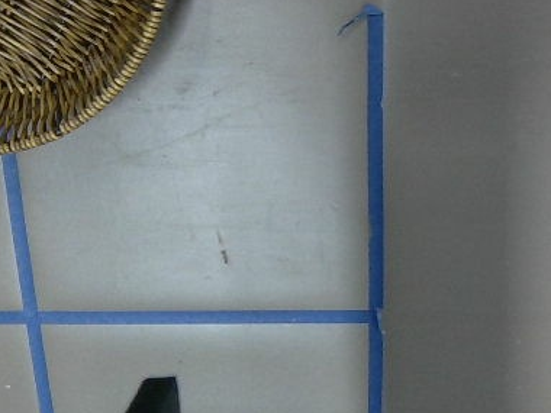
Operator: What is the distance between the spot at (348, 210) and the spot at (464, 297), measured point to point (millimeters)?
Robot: Around 99 mm.
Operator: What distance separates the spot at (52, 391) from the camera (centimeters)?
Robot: Around 49.1 cm.
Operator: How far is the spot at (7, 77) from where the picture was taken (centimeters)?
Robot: Around 41.8 cm.
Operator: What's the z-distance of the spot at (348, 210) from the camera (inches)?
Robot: Around 17.0 in.
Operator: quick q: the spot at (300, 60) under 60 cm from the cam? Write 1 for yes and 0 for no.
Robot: 1
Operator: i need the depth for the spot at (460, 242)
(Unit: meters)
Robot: Around 0.432 m.
